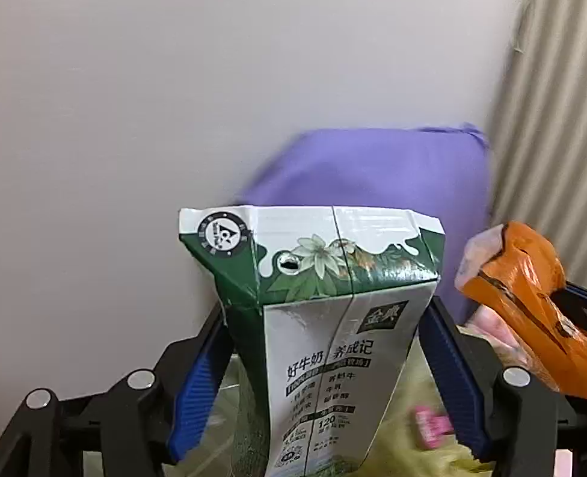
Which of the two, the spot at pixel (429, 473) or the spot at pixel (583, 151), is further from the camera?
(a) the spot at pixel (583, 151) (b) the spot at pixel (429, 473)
a

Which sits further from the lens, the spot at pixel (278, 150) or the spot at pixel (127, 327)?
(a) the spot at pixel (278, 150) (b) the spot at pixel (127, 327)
a

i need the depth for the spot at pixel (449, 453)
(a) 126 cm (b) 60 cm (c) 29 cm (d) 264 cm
c

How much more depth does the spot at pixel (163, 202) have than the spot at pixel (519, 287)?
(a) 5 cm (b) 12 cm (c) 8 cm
b

